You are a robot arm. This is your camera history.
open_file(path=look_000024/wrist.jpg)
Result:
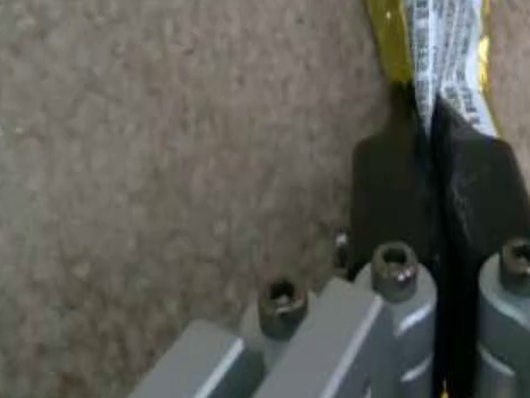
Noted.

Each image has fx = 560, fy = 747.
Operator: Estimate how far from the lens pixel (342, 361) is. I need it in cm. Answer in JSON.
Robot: {"result_cm": 7.2}
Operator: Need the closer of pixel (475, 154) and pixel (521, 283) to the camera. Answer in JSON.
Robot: {"result": "pixel (521, 283)"}
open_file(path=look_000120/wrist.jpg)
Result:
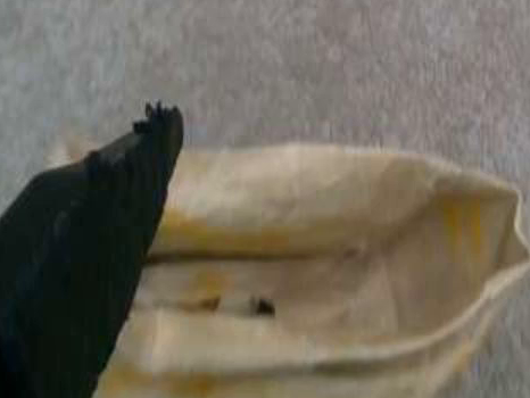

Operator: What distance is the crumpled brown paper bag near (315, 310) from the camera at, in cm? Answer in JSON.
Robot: {"result_cm": 22.3}
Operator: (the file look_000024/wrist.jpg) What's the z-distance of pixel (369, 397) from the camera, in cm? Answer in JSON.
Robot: {"result_cm": 7.9}
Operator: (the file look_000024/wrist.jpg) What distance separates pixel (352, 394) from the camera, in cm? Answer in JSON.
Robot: {"result_cm": 7.4}
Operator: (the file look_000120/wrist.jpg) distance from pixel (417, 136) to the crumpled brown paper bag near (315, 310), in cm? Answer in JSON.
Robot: {"result_cm": 9.7}
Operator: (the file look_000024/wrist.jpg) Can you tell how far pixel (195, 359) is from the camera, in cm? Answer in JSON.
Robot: {"result_cm": 7.8}
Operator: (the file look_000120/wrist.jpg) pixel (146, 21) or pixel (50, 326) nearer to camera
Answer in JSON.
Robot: {"result": "pixel (50, 326)"}
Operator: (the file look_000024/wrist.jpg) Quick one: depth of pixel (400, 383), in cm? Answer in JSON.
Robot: {"result_cm": 8.8}
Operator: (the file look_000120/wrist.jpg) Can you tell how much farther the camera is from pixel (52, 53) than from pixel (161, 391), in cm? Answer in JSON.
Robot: {"result_cm": 7.8}
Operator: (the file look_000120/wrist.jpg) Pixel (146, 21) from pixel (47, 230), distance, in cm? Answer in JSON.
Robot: {"result_cm": 20.7}
